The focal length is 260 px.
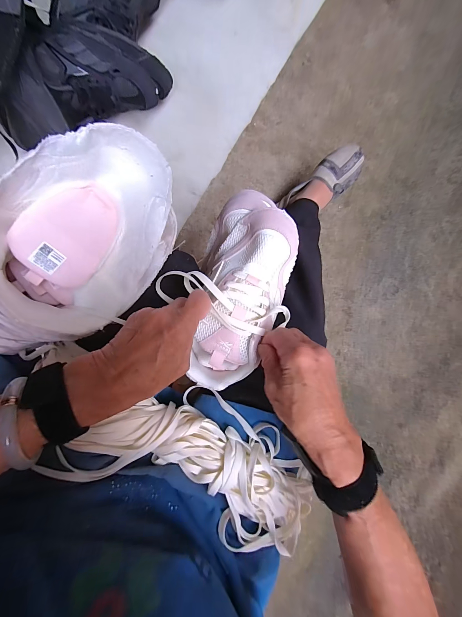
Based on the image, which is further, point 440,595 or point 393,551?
point 440,595

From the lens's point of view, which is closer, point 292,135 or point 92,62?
point 92,62

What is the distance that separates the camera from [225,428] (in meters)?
0.323

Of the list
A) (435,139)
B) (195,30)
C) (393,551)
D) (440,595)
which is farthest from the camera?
(440,595)

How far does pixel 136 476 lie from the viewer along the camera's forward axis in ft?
0.966

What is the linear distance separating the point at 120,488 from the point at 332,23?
1.082 metres

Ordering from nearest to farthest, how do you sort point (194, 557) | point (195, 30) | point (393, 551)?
point (393, 551) < point (194, 557) < point (195, 30)

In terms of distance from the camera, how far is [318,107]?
2.258 ft

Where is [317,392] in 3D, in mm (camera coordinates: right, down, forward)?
(74, 71, 224)

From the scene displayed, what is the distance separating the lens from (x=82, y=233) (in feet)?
0.922

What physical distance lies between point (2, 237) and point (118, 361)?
0.170m

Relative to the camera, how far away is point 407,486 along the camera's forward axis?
81.8cm

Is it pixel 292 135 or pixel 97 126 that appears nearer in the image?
pixel 97 126

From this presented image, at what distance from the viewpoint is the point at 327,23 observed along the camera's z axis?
67.4 centimetres

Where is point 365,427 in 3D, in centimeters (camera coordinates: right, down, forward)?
(39.5, 34.9, 76.8)

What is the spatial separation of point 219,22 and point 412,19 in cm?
54.5

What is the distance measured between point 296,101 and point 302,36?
0.509 feet

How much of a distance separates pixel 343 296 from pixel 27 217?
69.9cm

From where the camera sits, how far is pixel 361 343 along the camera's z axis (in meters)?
0.742

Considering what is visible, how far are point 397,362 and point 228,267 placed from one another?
70.2cm

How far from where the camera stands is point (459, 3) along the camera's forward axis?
0.727m

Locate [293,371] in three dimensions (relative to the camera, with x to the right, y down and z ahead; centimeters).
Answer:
(5.6, 5.6, 23.4)

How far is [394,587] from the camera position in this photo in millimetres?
201
